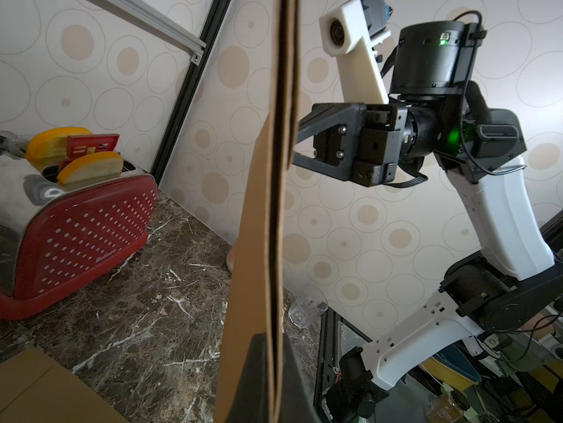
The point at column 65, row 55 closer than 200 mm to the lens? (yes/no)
no
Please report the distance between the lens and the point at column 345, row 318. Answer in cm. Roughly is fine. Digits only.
81
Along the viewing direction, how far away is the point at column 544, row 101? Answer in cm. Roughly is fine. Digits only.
57
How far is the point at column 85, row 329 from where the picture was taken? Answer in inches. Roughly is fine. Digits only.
15
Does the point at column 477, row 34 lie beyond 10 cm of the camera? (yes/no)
yes
